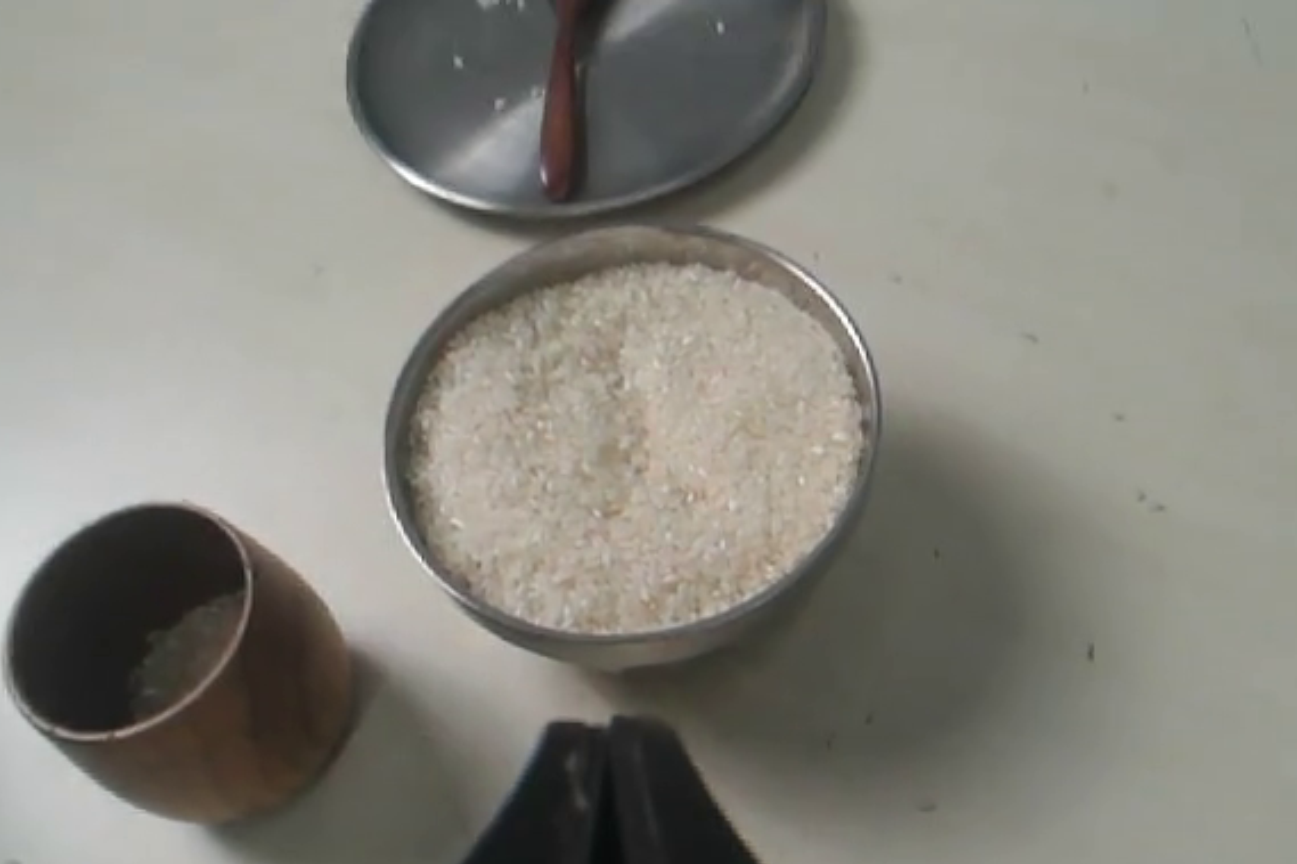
The real width of the bowl at pixel x=561, y=261 is roughly thirteen centimetres.
The width across the cup works out to nine centimetres.
Between the bowl at pixel x=561, y=261 and the cup, the one that lies farther from the camera is the bowl.
The camera is separated from the plate by forty-six centimetres.
